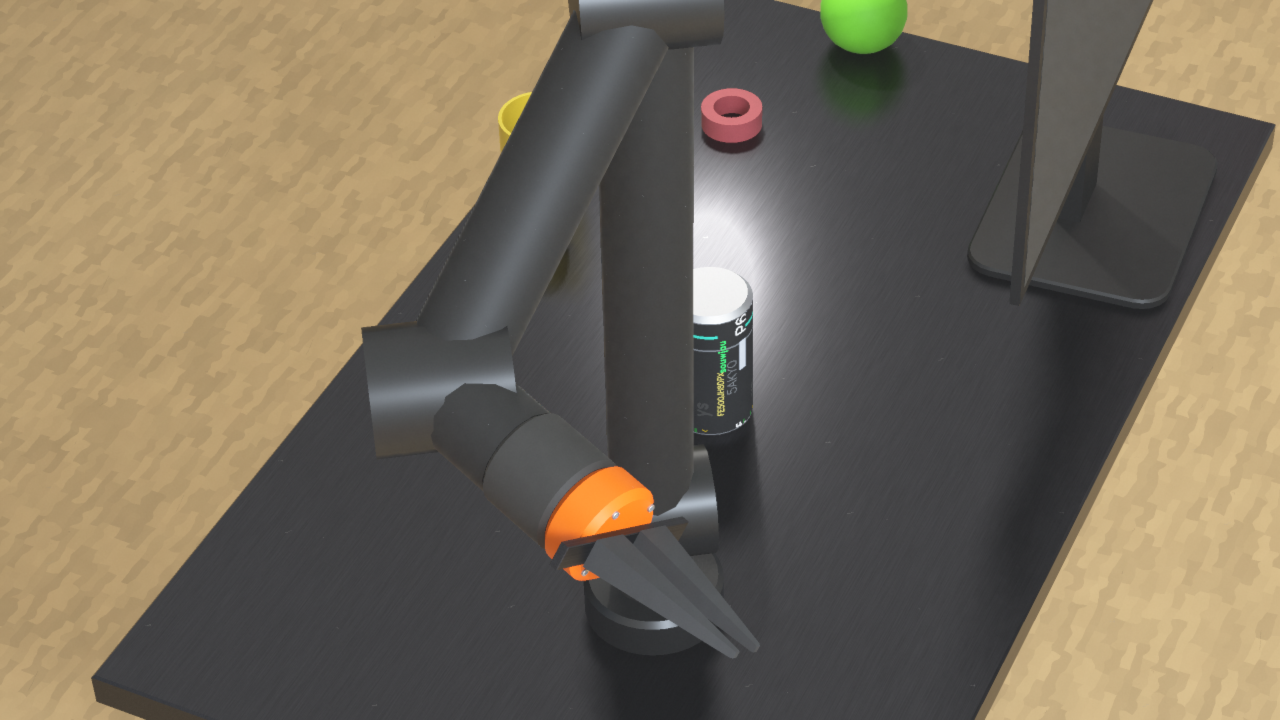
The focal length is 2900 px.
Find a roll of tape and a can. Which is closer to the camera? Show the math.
Roll of tape: at (731, 125), depth ≈ 251.3 cm
Can: at (722, 351), depth ≈ 218.8 cm
Depths: 218.8 < 251.3
Closer to the camera: can
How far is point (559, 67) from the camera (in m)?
1.681
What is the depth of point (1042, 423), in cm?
225.0
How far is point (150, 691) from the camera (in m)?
2.067
